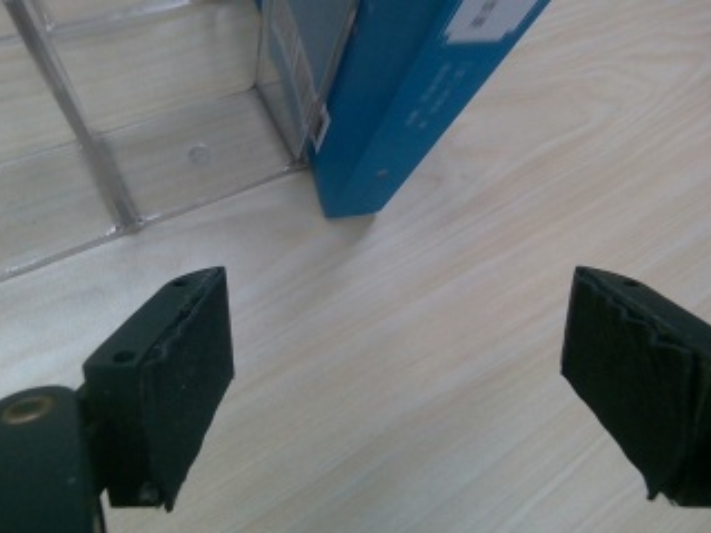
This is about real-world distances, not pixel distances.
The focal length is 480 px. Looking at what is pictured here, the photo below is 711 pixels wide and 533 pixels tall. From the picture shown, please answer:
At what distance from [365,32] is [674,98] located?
0.276 m

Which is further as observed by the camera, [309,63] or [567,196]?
[567,196]

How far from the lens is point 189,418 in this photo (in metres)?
0.077

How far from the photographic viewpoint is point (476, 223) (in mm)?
246

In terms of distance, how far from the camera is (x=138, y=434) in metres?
0.065

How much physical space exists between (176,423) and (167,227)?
144 mm

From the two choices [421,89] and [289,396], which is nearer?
[421,89]

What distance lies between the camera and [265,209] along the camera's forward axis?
21.6cm

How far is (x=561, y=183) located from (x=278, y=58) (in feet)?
0.542

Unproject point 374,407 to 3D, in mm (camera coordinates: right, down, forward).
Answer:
(8, 60, 205)

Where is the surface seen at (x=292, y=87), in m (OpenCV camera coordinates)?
(-0.027, -0.077, 0.206)

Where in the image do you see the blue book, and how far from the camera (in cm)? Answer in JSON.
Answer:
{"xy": [425, 101], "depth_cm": 13.9}

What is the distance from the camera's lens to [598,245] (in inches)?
10.40

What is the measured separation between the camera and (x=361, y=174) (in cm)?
18.1

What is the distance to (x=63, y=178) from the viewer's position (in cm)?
19.5

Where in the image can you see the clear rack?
(81, 143)

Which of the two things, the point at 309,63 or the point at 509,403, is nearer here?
the point at 309,63

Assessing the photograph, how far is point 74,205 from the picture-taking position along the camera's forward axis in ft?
0.633

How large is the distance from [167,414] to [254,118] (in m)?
0.182
